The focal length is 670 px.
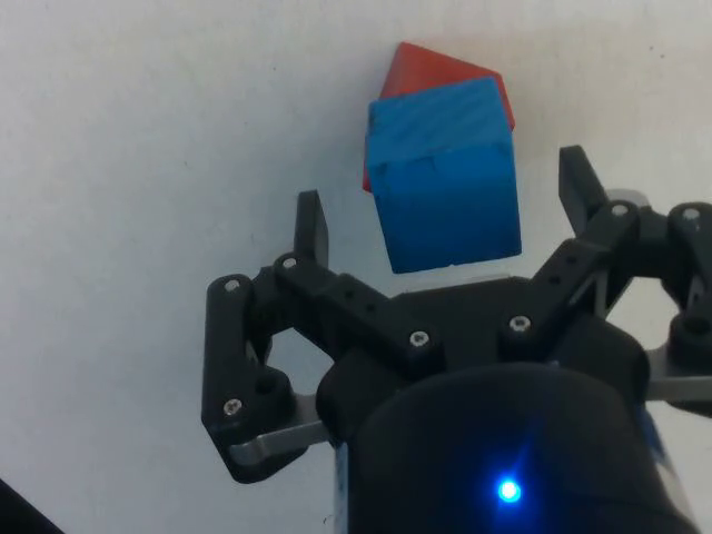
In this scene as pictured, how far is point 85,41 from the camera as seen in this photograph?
30.6 cm

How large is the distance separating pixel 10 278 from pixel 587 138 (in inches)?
12.94

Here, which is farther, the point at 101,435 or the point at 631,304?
the point at 101,435

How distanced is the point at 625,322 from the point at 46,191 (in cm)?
33.2

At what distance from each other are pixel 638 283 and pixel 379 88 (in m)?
0.186

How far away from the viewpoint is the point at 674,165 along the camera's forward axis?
1.095 feet

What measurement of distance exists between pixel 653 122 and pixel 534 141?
0.054m

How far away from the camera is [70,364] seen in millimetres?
446

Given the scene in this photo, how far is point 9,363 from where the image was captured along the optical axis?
0.449 m

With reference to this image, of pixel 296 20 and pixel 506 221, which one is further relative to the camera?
pixel 296 20

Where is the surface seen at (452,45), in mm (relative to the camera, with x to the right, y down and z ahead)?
(41, -103, 300)

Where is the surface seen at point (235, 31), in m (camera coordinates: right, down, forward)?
(-0.054, -0.109, 0.300)

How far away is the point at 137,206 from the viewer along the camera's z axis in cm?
36.2

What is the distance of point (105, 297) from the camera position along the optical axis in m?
0.406

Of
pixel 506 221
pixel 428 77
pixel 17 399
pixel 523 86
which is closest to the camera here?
pixel 506 221

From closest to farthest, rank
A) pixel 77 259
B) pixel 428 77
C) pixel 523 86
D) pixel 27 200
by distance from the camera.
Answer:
pixel 428 77 → pixel 523 86 → pixel 27 200 → pixel 77 259

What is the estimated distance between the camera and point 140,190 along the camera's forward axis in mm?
356

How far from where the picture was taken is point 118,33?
0.303 metres

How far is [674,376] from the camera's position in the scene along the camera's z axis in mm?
146

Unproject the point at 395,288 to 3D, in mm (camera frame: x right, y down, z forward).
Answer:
(22, 6, 393)

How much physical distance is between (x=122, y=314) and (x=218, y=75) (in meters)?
0.173

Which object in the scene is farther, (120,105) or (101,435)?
(101,435)

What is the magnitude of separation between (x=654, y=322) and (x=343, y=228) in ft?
0.633
